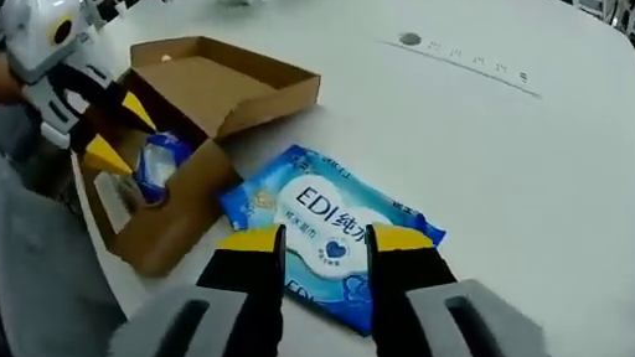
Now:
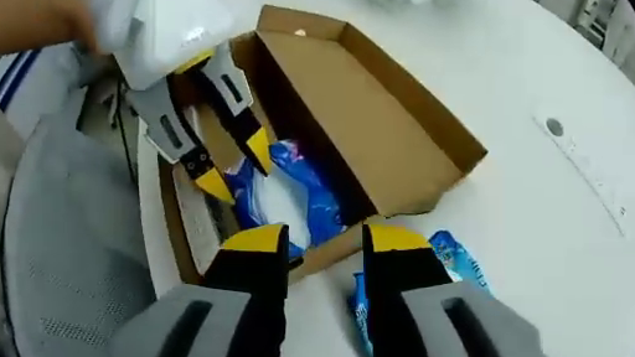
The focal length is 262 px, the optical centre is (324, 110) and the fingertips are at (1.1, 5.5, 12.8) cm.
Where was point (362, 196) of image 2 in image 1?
[201, 133]
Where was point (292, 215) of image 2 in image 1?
[170, 173]
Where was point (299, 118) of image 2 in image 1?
[168, 111]
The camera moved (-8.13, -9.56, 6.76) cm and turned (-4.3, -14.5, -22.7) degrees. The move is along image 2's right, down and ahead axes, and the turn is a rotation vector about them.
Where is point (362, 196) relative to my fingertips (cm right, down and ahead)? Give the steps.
Same point in image 1: (201, 133)
Lens distortion: small
Corrected for the turn = (201, 133) rotated by (4.3, 14.5, 22.7) degrees = (277, 80)
Disparity in y = 80 - 196 = -116 px
Pixels from centre = 80 - 110 = -30 px
Depth = (focal length * move down - pixels from centre * move ahead) / disparity = (262 * (-9.56) - (-30) * 6.76) / (-116) = (-2504.72 - (-202.8)) / (-116) = -2301.92 / (-116) = 19.8 cm
Right of the camera ~ 3.0 cm
Down from the camera ~ 6.8 cm
From the fingertips = (right, down, depth) - fingertips = (3.0, 6.8, 19.8) - (1.1, 5.5, 12.8) = (1.9, 1.3, 7.0) cm
Would the fingertips close on that exact spot? no
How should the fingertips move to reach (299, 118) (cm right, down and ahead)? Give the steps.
Same point in image 1: (168, 111)
Lens distortion: too large to triangulate
Depth ~ 27.0 cm
Right of the camera = (x - centre x) * depth / focal length = (299 - 324) * 27.0 / 262 = -2.6 cm
Down from the camera = (y - centre y) * depth / focal length = (118 - 110) * 27.0 / 262 = 0.8 cm
From the fingertips = (right, down, depth) - fingertips = (-2.6, 0.8, 27.0) - (1.1, 5.5, 12.8) = (-3.7, -4.7, 14.2) cm
Would the fingertips close on that exact spot? no
